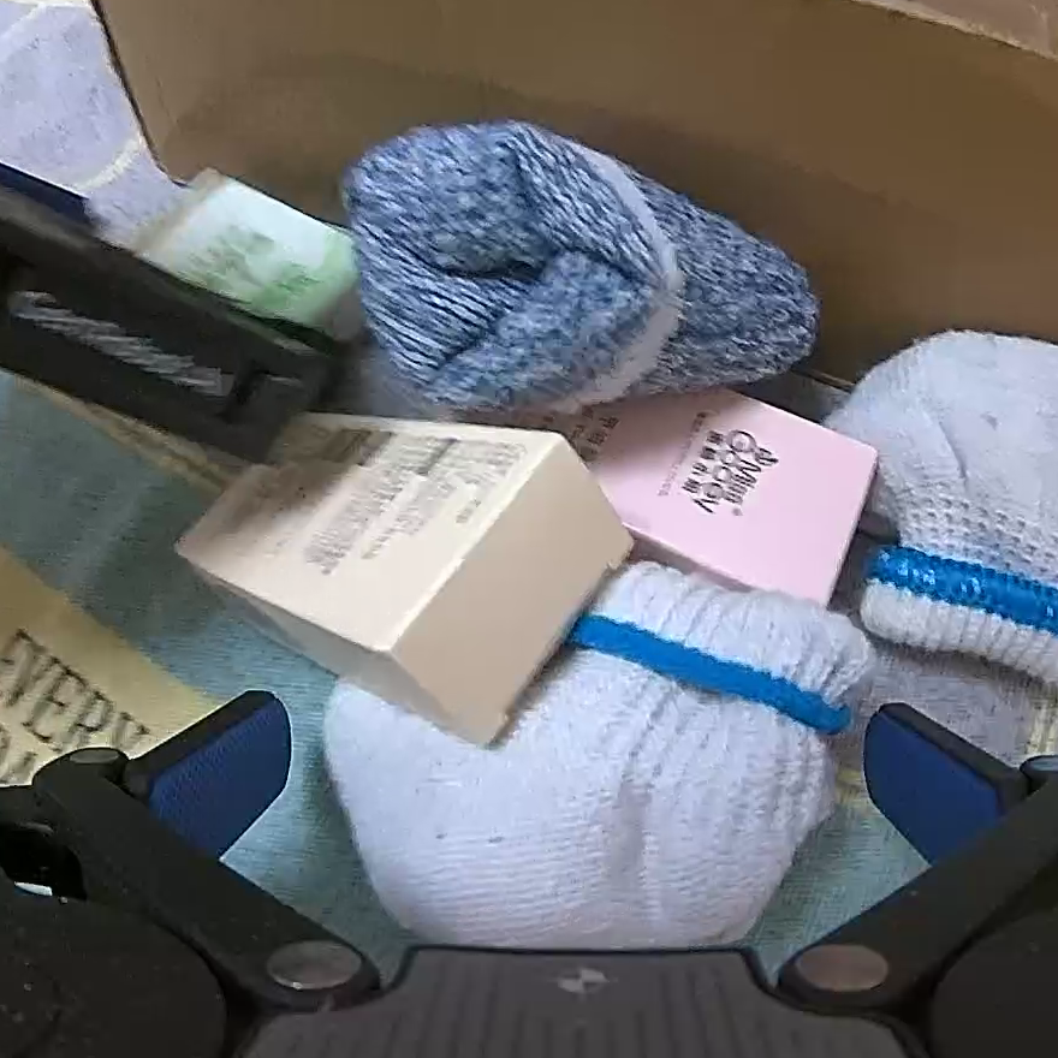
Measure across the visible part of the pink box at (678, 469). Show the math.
Actual span ≈ 5.3 cm
Edges: (574, 435), (854, 528)
Span in the image = √((854 − 574)² + (528 − 435)²) = 295 px
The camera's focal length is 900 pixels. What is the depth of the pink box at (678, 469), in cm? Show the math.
Depth = focal length × actual span / span in the image = 900 × 5.3 / 295 = 16.2 cm
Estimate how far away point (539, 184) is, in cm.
12.3
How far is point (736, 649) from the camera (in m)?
0.122
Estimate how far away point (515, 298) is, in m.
0.130
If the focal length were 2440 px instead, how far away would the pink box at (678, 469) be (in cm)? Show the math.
Depth = focal length × actual span / span in the image = 2440 × 5.3 / 295 = 43.8 cm
